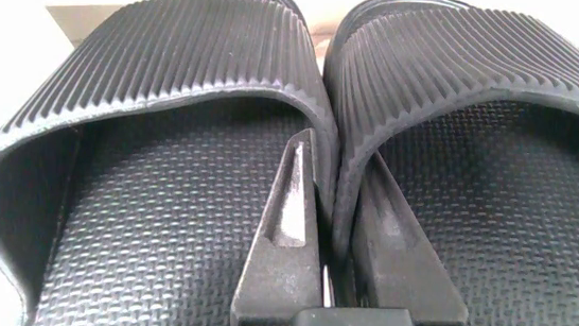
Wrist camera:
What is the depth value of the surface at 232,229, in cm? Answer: Somewhere near 13.7 centimetres.
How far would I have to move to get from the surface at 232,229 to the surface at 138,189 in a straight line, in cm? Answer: Estimated: 4.4 centimetres.
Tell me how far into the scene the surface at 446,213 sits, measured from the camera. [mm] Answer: Roughly 141 millimetres.
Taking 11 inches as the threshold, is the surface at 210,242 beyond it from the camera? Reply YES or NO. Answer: NO
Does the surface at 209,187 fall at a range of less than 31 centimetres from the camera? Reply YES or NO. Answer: YES
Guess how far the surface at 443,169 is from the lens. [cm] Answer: I'd say 14.9 centimetres.
